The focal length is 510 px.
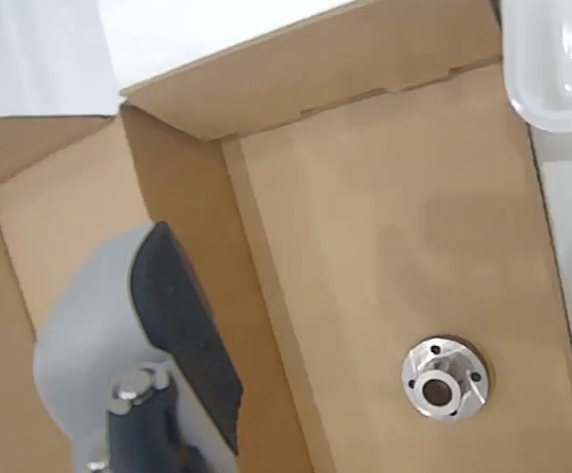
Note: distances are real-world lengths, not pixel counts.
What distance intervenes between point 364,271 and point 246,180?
99mm

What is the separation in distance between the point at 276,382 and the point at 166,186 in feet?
0.48

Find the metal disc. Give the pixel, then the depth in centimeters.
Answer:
(445, 377), 27.7 centimeters

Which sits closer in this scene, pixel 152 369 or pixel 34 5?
pixel 152 369

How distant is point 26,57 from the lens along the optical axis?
1137 millimetres

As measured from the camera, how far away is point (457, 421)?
29.7cm

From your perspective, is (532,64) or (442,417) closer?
(532,64)

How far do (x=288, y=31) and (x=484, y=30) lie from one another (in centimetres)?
9.1

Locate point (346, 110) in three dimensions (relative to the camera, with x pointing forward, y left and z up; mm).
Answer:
(304, -36, 76)

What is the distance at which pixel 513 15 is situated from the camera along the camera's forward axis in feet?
0.56

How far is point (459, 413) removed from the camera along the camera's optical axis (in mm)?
291

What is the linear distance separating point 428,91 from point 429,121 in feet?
0.05

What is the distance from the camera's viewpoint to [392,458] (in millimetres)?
330

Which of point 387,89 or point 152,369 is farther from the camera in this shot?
point 387,89

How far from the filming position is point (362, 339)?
0.33m

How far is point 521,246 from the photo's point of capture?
26.2cm

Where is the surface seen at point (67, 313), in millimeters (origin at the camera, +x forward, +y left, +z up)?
(107, 42, -15)

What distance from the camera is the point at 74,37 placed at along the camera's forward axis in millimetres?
1060
